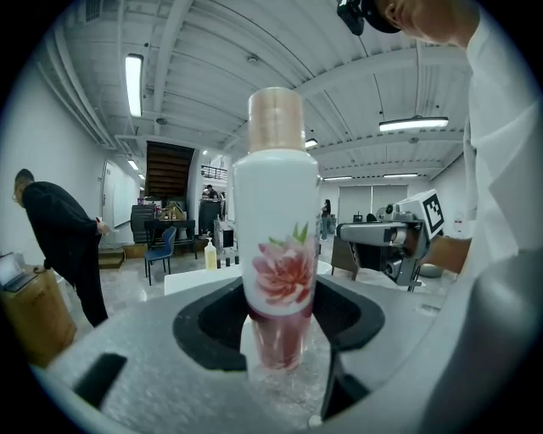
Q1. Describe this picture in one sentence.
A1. A white and pink bottle with a flower design stands close to the camera in a large white room, with people, a blue chair and some equipment in the background.

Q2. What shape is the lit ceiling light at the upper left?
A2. A long, thin rectangle

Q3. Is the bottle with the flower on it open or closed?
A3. It is closed, with its cap on.

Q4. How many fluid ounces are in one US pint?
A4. 16 fluid ounces

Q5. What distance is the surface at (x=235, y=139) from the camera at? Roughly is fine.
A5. approximately 9 feet

